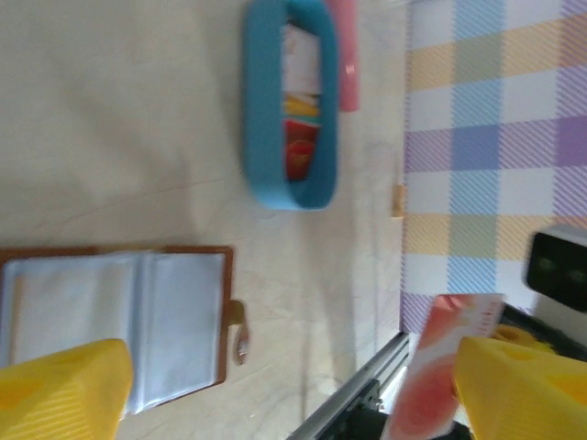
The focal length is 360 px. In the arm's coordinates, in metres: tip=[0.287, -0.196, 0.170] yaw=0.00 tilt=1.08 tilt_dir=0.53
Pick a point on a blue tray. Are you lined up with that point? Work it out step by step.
Blue tray: pixel (313, 192)
Spot straight below the gripper: (33, 300)
Error right in the image ≈ 0.244 m
Error up in the image ≈ 0.066 m
Image right, in the arm's axes = (cos(yaw), sin(yaw)) = (cos(0.00), sin(0.00)) = (1.000, 0.000)
Image up, in the arm's axes = (-sin(yaw), cos(yaw)) = (0.000, 1.000)
Move = error right · image right + error up · image up = 0.244 · (1.000, 0.000) + 0.066 · (0.000, 1.000) = (0.244, 0.066) m
Goal = tip + move = (0.287, -0.196) + (0.244, 0.066) = (0.531, -0.130) m
Distance to move = √(0.244² + 0.066²) = 0.253 m
Lined up (within 0.02 m)? 0.253 ≥ 0.02, so no
